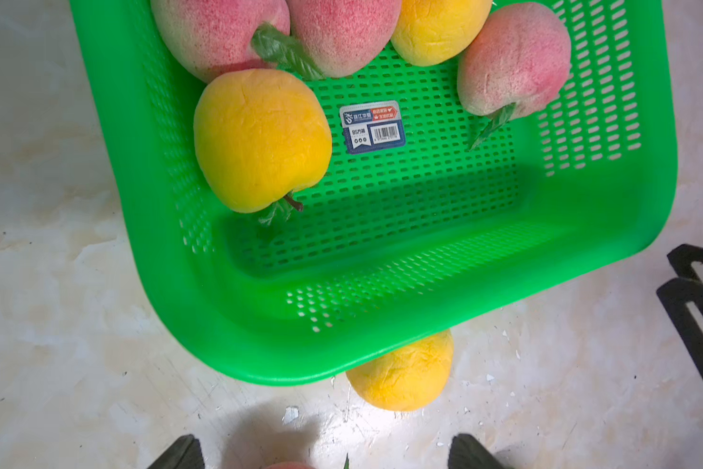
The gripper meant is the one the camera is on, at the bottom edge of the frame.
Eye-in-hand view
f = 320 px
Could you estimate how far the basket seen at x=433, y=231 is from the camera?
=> 273 mm
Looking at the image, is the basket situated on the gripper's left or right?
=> Right
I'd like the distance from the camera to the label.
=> 250 mm
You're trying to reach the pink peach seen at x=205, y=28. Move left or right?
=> Left
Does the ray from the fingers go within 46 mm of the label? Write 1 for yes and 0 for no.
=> 0
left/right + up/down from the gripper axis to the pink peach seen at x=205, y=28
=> 59 mm to the left; 120 mm up
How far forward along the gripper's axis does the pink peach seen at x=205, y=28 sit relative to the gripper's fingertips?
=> 135 mm
